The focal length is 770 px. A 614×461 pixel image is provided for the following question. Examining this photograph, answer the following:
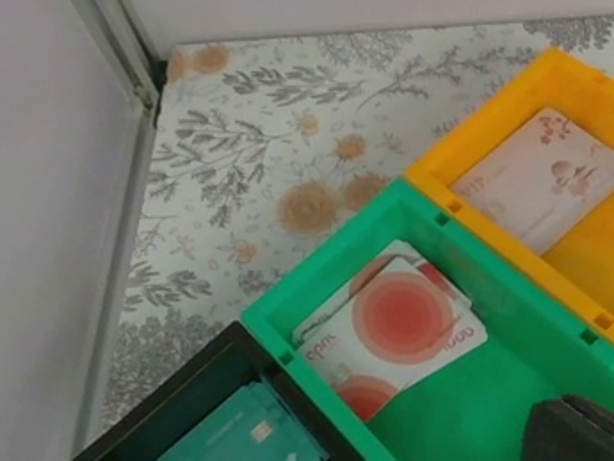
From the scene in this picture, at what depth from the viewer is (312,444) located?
449 mm

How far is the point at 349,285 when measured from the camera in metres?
0.469

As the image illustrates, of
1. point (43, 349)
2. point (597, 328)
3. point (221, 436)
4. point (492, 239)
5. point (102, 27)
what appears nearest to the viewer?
point (597, 328)

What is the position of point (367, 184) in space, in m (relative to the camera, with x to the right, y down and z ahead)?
(0.038, -0.032, 0.539)

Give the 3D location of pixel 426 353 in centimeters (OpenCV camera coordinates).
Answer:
(6.1, 6.5, 44.5)

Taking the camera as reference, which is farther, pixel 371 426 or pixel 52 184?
pixel 52 184

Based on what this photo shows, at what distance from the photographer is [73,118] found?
542 millimetres

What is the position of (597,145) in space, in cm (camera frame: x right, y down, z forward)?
(16.3, -5.1, 48.0)

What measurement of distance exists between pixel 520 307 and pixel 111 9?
351 mm

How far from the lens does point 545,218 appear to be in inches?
18.40

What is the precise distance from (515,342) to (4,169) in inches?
12.34

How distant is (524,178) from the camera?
47.6 cm

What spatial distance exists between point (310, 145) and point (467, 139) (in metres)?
0.132

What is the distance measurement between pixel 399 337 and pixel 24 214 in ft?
0.792

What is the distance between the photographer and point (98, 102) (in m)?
0.587

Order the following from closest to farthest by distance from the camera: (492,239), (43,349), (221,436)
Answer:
(492,239)
(221,436)
(43,349)

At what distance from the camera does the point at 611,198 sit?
0.506 m

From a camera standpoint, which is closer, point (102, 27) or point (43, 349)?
point (43, 349)

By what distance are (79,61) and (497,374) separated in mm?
350

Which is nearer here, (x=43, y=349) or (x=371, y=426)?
(x=371, y=426)

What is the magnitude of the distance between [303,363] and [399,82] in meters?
0.248

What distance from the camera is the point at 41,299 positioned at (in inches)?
19.74

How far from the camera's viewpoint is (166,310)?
0.519m
